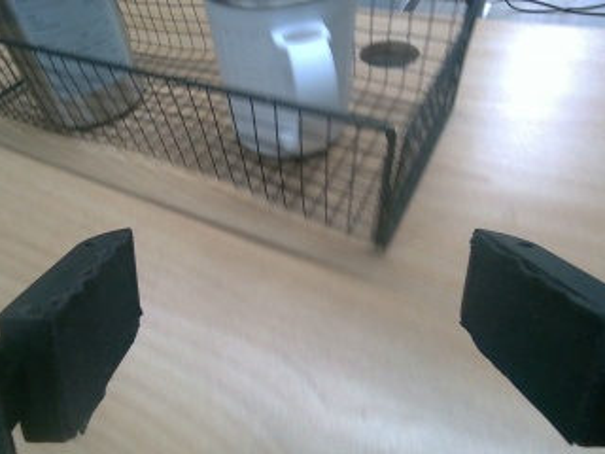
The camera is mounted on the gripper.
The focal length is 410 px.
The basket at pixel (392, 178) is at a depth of 18.8 centimeters.
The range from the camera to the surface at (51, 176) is 27.8 centimeters.
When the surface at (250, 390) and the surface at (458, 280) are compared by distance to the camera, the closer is the surface at (250, 390).
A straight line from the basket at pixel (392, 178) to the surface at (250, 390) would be 11.3 centimeters long.
